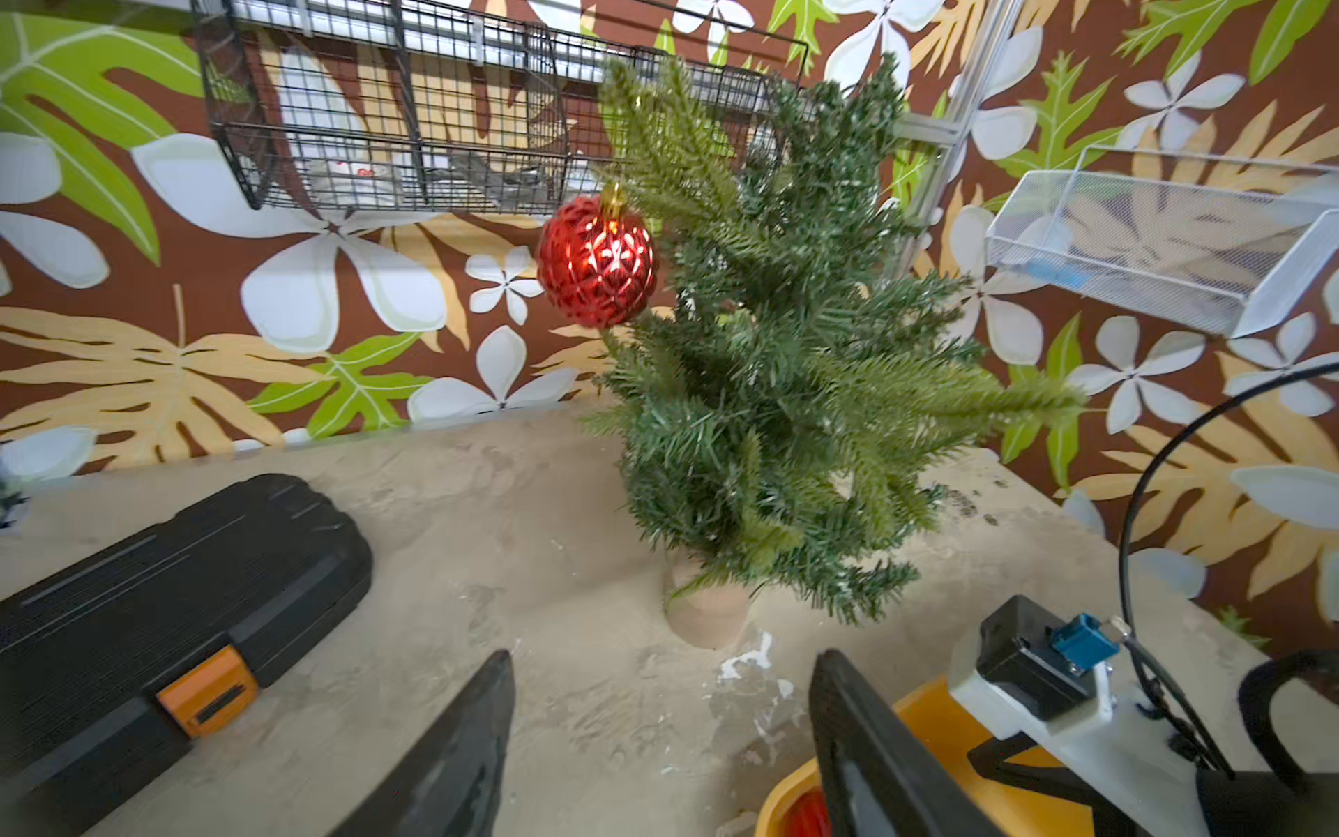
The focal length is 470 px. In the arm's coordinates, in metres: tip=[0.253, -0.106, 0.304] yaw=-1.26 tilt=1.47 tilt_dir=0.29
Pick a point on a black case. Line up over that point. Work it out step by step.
Black case: pixel (253, 570)
Spot straight below the gripper: below the image
Error right in the image ≈ -0.265 m
Error up in the image ≈ 0.176 m
Image right, in the arm's axes = (cos(yaw), sin(yaw)) = (cos(-1.26), sin(-1.26)) = (0.306, -0.952)
Image up, in the arm's axes = (-sin(yaw), cos(yaw)) = (0.952, 0.306)
Move = error right × image right + error up × image up = -0.265 × (0.306, -0.952) + 0.176 × (0.952, 0.306) = (0.086, 0.306) m
Target = tip + move = (0.253, -0.106) + (0.086, 0.306) = (0.339, 0.200) m
Length of the move = √(0.086² + 0.306²) = 0.318 m
Already lined up (within 0.02 m)? 0.318 ≥ 0.02, so no
